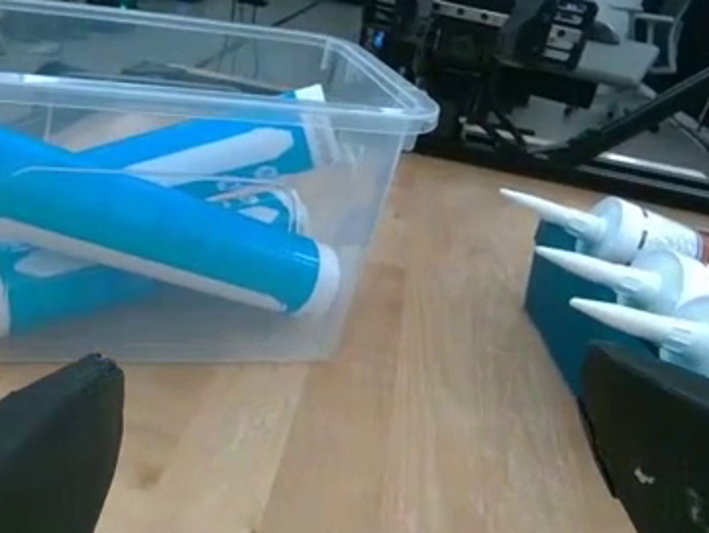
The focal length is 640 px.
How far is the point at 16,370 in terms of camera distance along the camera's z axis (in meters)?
0.300

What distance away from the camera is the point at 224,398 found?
12.52 inches

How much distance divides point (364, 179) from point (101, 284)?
0.443 feet

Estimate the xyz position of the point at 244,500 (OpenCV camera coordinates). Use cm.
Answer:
(-4.7, 9.9, 26.7)

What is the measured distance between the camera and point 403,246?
509mm

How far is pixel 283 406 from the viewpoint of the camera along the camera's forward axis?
1.056 ft

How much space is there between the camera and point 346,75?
1.262 feet

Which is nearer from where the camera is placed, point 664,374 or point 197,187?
point 664,374

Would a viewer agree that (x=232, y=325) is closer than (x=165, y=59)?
Yes

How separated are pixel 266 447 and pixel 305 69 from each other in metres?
0.242

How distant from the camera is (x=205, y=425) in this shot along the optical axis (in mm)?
298

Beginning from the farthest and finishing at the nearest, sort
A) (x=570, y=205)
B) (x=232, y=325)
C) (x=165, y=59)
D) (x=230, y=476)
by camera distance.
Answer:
1. (x=570, y=205)
2. (x=165, y=59)
3. (x=232, y=325)
4. (x=230, y=476)

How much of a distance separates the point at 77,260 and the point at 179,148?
0.075m

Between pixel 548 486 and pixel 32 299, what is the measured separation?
261mm

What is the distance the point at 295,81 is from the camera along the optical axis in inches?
16.23

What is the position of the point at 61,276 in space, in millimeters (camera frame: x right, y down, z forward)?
(-138, 5, 285)

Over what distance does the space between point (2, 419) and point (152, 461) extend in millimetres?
216

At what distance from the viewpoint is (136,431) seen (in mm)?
285

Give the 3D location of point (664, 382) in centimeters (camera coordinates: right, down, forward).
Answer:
(4.1, 1.5, 9.0)

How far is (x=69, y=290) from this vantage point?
29.0 cm

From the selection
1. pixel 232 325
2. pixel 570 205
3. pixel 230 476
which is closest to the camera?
pixel 230 476

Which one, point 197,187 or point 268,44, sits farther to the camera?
point 268,44

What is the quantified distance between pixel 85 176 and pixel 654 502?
239 mm
